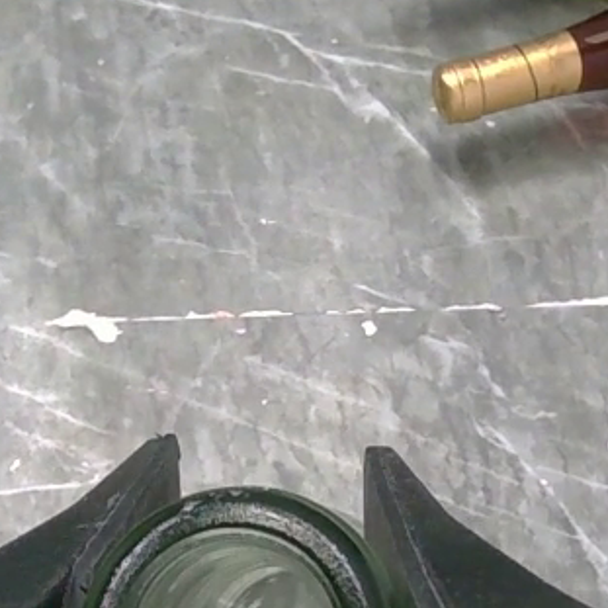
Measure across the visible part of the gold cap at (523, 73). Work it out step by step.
Real size ~ 6.7 cm
Edge pixels: (434, 98), (579, 59)
Size in the image = sqrt((579 - 434)**2 + (98 - 59)**2) = 150 px
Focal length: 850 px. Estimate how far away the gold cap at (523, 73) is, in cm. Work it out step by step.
Depth = focal length * real size / size in the image = 850 * 6.7 / 150 = 38.0 cm
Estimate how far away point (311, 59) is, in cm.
45.2
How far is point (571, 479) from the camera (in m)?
0.38
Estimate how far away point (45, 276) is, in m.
0.42
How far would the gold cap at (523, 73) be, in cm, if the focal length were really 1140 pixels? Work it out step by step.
Depth = focal length * real size / size in the image = 1140 * 6.7 / 150 = 50.9 cm
